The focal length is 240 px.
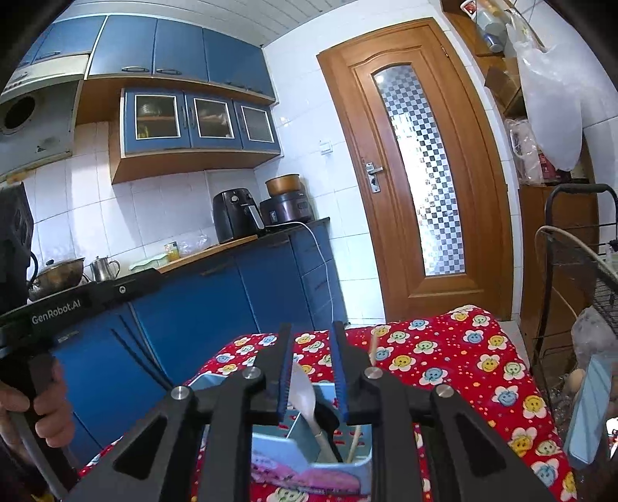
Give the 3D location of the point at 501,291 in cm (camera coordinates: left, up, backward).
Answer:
(-111.1, -13.3, -104.2)

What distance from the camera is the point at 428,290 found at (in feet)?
4.272

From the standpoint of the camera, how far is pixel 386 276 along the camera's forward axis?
1.426 m

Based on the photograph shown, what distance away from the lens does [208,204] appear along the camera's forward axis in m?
1.377

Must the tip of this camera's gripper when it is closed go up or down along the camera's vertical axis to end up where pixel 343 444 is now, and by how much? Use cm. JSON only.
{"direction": "down", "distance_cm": 14.6}

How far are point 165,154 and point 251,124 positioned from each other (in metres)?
0.658

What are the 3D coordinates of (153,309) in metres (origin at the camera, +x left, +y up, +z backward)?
(0.504, -0.133, -0.638)

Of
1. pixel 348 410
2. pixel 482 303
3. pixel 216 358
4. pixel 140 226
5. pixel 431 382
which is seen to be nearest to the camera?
pixel 348 410

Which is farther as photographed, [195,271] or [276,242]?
[276,242]

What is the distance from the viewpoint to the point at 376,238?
138.3 centimetres

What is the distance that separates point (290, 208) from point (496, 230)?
1.212m

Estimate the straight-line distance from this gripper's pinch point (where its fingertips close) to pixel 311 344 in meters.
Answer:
0.342

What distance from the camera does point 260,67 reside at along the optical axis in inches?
50.06

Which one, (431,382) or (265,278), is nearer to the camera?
(431,382)

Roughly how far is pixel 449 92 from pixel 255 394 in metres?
1.494

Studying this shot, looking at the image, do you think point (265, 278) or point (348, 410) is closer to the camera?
point (348, 410)

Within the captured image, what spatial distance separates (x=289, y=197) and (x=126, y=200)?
0.957m

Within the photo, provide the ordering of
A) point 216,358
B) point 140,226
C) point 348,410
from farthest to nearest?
point 140,226, point 216,358, point 348,410

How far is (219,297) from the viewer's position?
86.2 centimetres

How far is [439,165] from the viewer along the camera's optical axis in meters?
1.060

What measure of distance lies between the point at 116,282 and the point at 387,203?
53.27 inches

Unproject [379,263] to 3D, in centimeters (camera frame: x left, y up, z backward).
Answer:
(-43.2, 3.2, -142.2)

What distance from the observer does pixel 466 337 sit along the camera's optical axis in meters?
0.318

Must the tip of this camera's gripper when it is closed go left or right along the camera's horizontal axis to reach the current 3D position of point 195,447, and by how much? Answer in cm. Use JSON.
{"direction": "left", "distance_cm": 3.9}

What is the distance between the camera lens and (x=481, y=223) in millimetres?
1022

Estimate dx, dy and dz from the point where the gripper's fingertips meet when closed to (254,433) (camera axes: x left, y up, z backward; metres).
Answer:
(0.042, -0.086, -0.012)

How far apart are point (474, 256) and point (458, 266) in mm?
120
